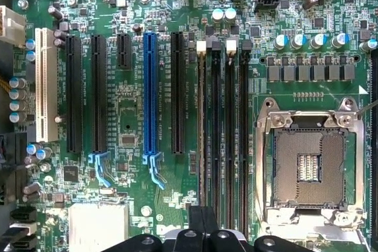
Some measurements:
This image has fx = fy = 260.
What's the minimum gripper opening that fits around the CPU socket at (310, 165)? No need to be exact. 3 inches
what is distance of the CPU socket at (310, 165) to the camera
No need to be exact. That's 7 inches.
